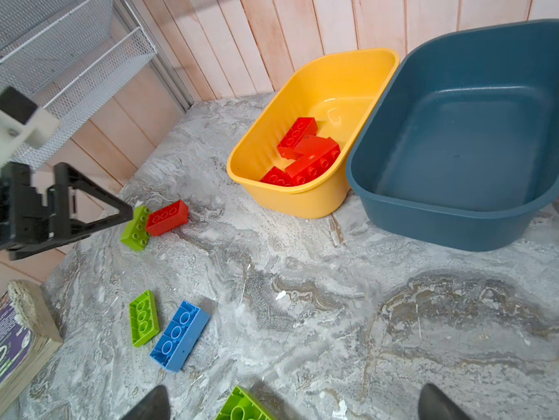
Sorting by position in the frame with the lowest in the image listed first, which of the lime green brick @ (135, 237) or the lime green lego @ (143, 314) comes first?
[A] the lime green lego [B] the lime green brick

A

Without any mirroring error, which side of the gripper does the lime green brick @ (135, 237) show up on in the camera image, right or left?
[A] right [B] left

B

